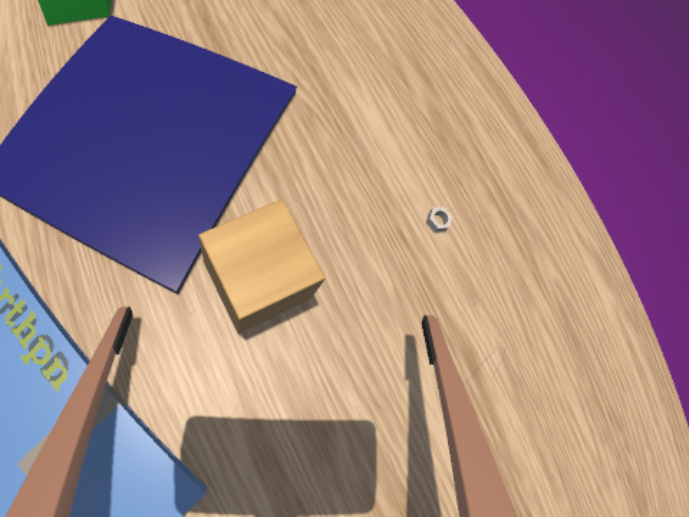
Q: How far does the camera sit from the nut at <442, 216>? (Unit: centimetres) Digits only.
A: 20
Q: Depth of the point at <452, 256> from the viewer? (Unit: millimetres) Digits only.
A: 200
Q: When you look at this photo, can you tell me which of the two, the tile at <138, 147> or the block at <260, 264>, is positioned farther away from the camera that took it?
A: tile
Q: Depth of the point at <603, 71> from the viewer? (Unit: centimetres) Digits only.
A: 179
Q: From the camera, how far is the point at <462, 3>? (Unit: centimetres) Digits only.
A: 168
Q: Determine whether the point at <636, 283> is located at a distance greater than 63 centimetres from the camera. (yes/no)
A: Yes.
